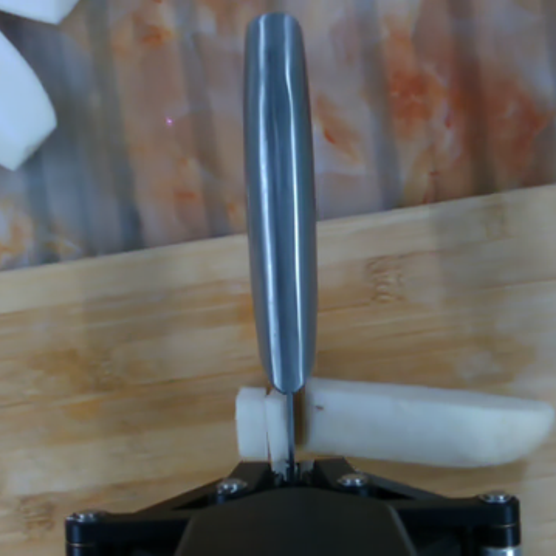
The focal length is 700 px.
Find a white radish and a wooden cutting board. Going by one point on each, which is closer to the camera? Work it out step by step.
White radish: at (435, 426), depth ≈ 27.6 cm
Wooden cutting board: at (47, 378), depth ≈ 30.9 cm
Depths: 27.6 < 30.9
Closer: white radish
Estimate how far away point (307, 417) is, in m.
0.29
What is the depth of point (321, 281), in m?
0.30
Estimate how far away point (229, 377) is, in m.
0.30
